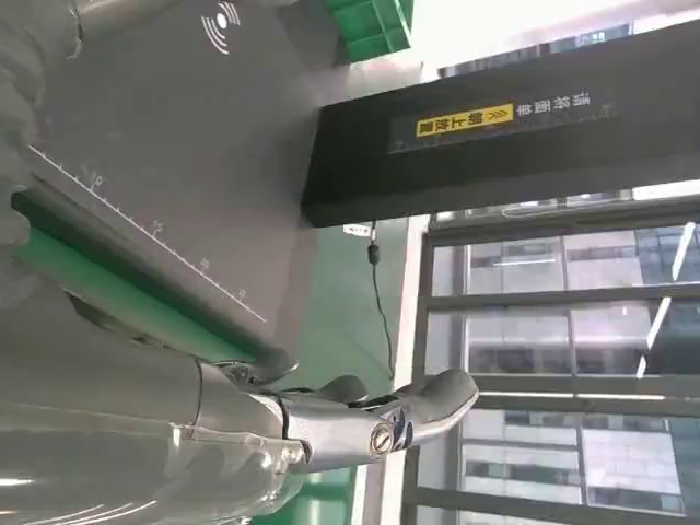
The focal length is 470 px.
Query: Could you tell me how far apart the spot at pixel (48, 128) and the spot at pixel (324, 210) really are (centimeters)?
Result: 26.4 cm.
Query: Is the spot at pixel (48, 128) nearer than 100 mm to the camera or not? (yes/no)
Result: No.
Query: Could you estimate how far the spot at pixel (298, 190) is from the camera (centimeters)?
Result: 47.2 cm.
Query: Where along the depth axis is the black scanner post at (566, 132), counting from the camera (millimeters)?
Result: 389 mm.
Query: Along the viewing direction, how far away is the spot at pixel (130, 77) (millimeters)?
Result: 282 mm.
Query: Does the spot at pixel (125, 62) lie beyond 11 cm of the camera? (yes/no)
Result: Yes.
